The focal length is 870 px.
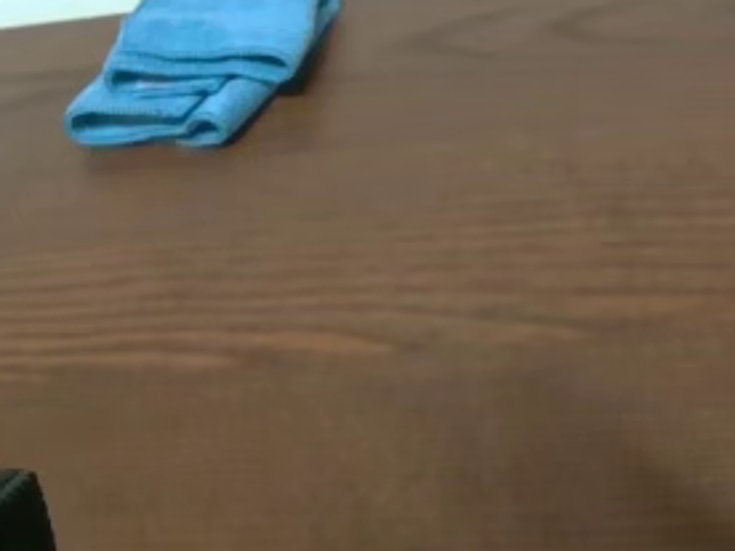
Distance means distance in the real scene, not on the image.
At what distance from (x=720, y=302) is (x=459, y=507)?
5.09 inches

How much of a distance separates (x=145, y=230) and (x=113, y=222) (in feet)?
0.071

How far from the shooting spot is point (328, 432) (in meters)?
0.312

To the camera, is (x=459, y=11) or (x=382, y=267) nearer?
(x=382, y=267)

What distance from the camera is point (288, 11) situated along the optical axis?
1.648ft

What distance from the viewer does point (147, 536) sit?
0.295 m

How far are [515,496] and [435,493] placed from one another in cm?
2.6

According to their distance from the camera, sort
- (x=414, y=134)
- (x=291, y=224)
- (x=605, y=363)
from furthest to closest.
(x=414, y=134)
(x=291, y=224)
(x=605, y=363)

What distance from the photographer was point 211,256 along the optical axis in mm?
401

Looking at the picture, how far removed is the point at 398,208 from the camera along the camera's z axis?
40.1cm

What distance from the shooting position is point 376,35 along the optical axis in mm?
541

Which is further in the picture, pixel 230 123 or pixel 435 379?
pixel 230 123

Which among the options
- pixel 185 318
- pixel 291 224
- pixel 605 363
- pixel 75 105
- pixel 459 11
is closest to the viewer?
pixel 605 363

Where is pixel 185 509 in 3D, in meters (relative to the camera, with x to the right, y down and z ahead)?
(-0.060, 0.077, 0.300)

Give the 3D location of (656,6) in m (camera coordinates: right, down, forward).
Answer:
(0.178, -0.166, 0.510)

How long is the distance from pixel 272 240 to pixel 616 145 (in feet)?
0.559

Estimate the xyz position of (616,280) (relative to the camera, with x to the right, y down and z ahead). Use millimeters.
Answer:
(100, 2, 341)

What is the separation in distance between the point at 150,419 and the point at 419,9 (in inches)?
13.53

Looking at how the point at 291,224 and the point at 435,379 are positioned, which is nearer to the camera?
the point at 435,379

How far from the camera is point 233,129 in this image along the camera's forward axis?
1.534ft

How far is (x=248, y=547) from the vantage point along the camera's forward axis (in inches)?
11.20

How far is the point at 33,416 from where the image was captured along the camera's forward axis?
34.6 cm

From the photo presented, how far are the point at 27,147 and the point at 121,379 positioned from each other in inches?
8.52
